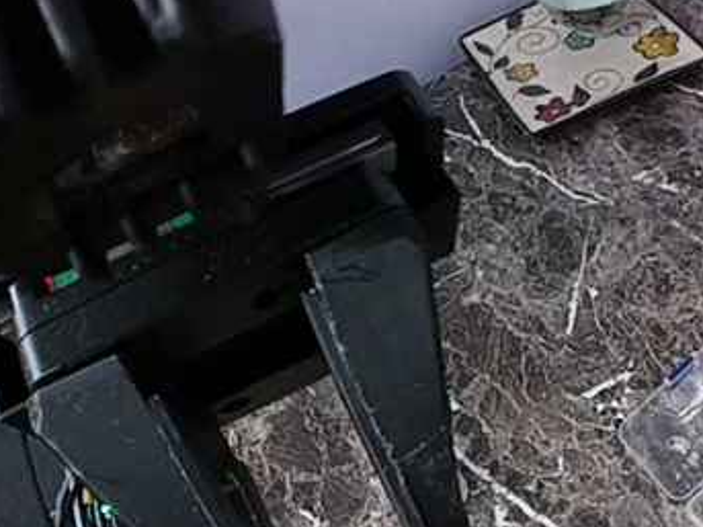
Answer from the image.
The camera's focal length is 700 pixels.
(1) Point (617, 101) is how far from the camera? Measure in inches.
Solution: 25.2 in.
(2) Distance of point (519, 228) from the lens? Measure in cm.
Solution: 59.3 cm.
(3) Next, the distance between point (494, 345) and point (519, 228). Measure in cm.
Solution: 11.6 cm.
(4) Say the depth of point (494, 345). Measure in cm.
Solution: 53.3 cm.
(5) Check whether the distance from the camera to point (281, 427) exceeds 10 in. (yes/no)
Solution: Yes.
